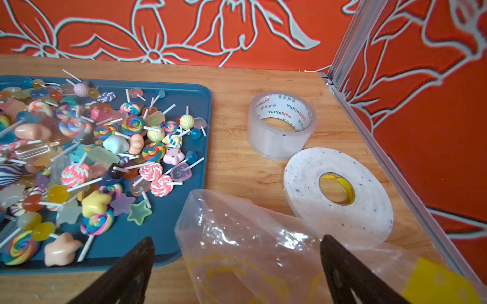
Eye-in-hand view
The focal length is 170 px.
[request] Let me know whether the lollipop at (154, 150) exceeds 2 inches in width.
[reply] No.
[request] The blue tray at (112, 244) and the lollipop at (154, 150): which one is nearer to the camera?
[reply] The blue tray.
[request] distance the lollipop at (154, 150) and the blue tray at (112, 244)
[reply] About 3.7 inches.
